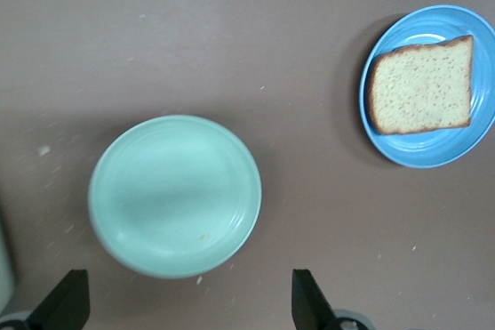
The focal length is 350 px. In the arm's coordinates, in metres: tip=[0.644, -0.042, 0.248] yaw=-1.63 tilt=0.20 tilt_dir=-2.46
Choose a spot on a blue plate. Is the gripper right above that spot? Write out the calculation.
Blue plate: at (433, 24)
Where the gripper would land: (175, 149)
Error right in the picture ~ 0.327 m
Error up in the picture ~ 0.140 m
Picture right, in the arm's axes = (cos(yaw), sin(yaw)) = (cos(-1.63), sin(-1.63)) = (-0.059, -0.998)
Picture up, in the arm's axes = (-sin(yaw), cos(yaw)) = (0.998, -0.059)
Move = error right * picture right + error up * picture up = 0.327 * (-0.059, -0.998) + 0.140 * (0.998, -0.059) = (0.120, -0.335) m
Goal = tip + move = (0.644, -0.042) + (0.120, -0.335) = (0.764, -0.377) m
Length of the move = sqrt(0.120**2 + (-0.335)**2) = 0.356 m
Lined up (within 0.02 m)? 0.356 >= 0.02, so no
